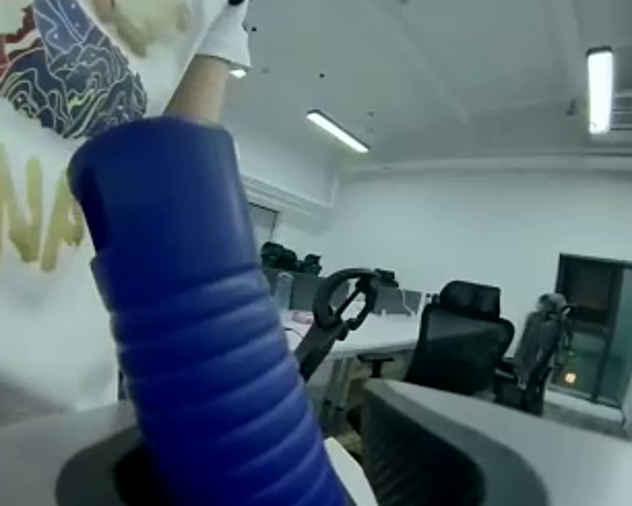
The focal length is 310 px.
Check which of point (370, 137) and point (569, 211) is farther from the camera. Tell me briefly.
Point (370, 137) lies farther out.
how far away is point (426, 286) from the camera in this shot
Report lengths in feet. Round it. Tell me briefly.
That's 14 feet.
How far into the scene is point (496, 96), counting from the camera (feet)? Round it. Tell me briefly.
11 feet or so.
